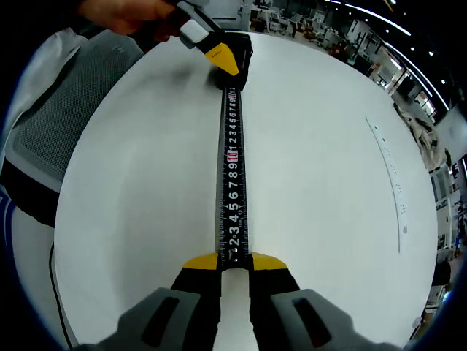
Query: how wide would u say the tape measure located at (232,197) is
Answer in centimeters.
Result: ~2.1 cm.
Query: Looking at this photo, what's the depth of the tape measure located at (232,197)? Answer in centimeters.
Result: ~13.2 cm.
